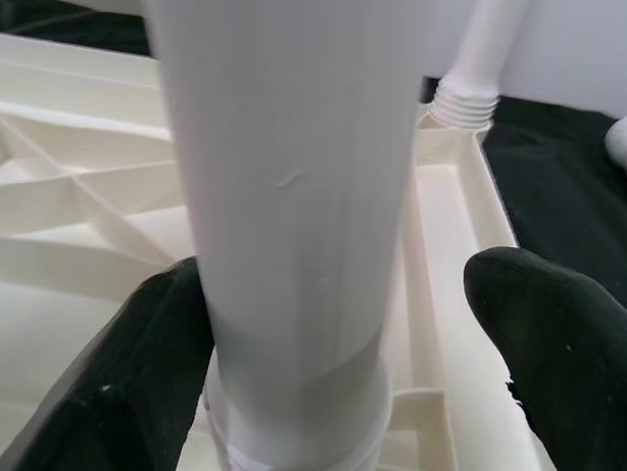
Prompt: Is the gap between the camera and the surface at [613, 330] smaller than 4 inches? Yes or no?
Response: Yes.

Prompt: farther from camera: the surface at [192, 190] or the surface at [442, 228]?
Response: My answer is the surface at [442, 228].

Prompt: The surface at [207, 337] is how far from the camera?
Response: Roughly 3.1 inches from the viewpoint.

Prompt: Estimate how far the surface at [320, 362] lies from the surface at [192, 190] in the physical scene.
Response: Roughly 1.4 inches.

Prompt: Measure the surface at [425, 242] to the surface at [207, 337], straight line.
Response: Around 5.6 inches, point to point.

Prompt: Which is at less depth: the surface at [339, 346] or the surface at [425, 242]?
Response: Pretty sure it's the surface at [339, 346].

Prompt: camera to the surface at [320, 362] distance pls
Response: Looks like 2.9 inches.

